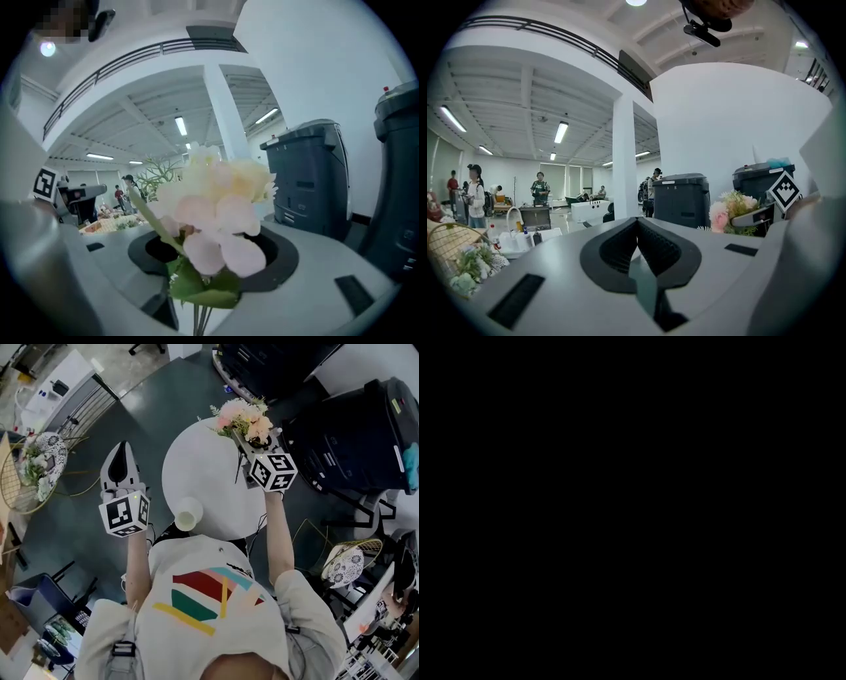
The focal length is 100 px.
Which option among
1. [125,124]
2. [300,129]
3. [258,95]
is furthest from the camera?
[258,95]

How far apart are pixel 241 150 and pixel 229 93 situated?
0.763 metres

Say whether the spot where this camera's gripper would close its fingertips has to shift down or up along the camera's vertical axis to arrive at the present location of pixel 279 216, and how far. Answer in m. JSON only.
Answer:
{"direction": "down", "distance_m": 0.380}

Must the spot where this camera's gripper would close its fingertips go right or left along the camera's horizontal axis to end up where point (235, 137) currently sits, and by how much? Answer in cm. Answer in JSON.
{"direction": "right", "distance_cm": 28.1}

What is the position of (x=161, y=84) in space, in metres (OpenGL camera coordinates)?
(-0.898, 1.530, -1.372)

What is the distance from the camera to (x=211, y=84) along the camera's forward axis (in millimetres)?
1039

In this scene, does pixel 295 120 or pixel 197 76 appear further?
pixel 197 76

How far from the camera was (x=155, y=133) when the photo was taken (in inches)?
113.75

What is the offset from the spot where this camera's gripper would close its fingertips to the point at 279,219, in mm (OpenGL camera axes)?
(639, -418, -643)

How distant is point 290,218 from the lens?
604 mm

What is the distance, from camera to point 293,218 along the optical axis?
0.570m

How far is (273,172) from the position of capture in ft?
2.507

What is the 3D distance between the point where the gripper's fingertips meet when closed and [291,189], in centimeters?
75.5

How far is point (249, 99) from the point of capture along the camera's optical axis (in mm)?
2580

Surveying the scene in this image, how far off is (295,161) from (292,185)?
0.175 meters

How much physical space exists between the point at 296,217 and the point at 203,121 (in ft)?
12.061

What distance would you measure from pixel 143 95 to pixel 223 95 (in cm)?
161.4

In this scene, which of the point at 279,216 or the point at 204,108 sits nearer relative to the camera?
the point at 279,216

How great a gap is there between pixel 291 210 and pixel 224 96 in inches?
53.15

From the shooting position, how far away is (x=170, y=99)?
1.855m

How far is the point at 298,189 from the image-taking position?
0.520 meters

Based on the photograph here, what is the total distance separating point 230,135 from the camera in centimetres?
105.3

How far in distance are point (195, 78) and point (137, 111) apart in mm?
1404

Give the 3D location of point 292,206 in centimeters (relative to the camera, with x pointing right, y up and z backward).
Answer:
(59.3, -27.8, -58.2)

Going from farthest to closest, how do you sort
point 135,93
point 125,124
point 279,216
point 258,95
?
point 258,95 > point 125,124 > point 135,93 > point 279,216

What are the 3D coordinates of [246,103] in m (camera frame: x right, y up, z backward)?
(1.122, 2.081, -2.744)
